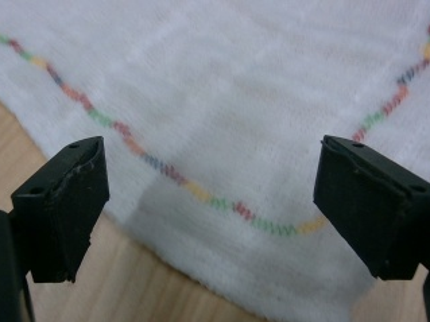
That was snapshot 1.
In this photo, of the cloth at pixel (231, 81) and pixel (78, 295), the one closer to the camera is pixel (78, 295).
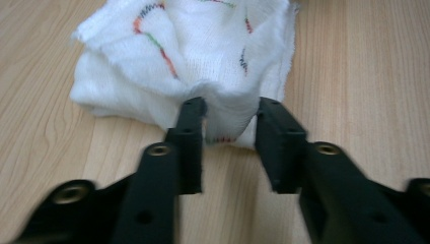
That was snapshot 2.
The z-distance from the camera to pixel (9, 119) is 17cm.
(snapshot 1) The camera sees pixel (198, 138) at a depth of 13cm.
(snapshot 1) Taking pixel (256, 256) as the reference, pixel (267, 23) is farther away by 4cm.
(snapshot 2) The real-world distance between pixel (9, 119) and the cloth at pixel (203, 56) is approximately 16cm.
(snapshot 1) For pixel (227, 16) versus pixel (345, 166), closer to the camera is pixel (345, 166).
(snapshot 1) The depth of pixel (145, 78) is 14cm.
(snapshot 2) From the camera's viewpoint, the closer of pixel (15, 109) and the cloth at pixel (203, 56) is the cloth at pixel (203, 56).
